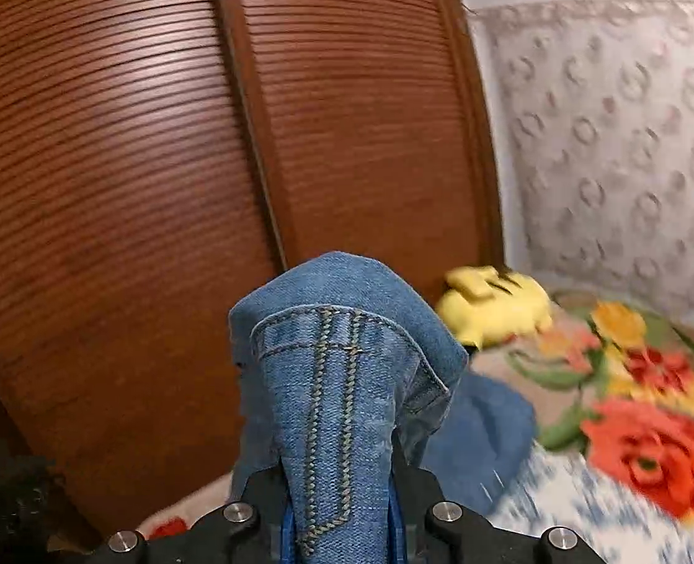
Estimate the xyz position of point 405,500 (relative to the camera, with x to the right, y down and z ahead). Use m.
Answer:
(0.014, 0.052, 0.082)

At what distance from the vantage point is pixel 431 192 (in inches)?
42.69

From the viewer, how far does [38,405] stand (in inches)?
21.92

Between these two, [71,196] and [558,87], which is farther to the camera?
[558,87]

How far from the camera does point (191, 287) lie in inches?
28.88

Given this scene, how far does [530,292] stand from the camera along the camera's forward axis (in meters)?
1.182

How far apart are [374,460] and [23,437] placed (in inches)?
33.03

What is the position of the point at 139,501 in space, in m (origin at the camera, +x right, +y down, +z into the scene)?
(-0.485, 0.486, 0.696)

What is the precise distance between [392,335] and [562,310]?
4.364 feet

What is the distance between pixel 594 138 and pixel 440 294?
3.999 feet

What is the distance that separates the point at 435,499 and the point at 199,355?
0.759 m

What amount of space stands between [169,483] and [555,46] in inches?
90.72

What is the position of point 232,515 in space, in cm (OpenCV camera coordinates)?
(-2.6, 5.1, 7.2)

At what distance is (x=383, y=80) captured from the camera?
921 mm

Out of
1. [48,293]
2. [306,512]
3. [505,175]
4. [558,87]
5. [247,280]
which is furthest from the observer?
[505,175]

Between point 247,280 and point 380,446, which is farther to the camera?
point 247,280

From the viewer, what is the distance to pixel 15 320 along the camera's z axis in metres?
0.523

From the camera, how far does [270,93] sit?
759 millimetres

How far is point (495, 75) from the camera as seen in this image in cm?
178.7

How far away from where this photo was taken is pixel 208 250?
744mm

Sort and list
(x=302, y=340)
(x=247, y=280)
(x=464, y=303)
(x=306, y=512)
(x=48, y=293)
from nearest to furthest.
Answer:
(x=306, y=512), (x=302, y=340), (x=48, y=293), (x=247, y=280), (x=464, y=303)

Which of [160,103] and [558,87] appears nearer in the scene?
[160,103]

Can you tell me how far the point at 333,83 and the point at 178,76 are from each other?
360mm
